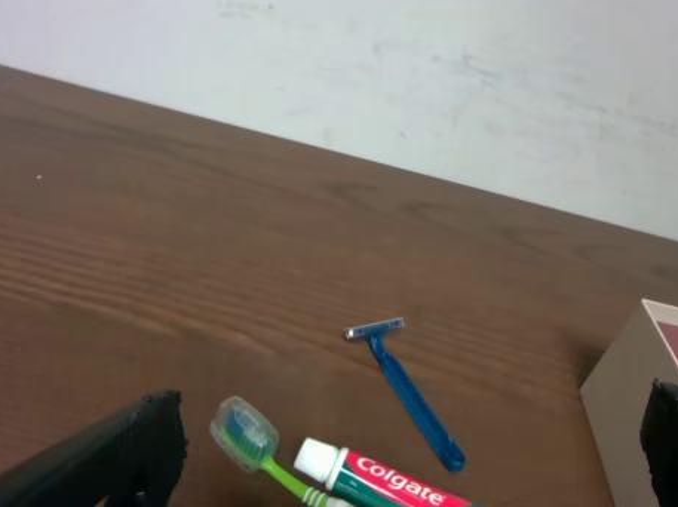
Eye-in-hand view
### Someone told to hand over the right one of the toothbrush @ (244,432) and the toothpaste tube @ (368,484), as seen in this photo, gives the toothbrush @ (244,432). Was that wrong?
Yes

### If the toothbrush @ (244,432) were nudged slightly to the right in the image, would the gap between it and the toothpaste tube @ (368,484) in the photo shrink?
Yes

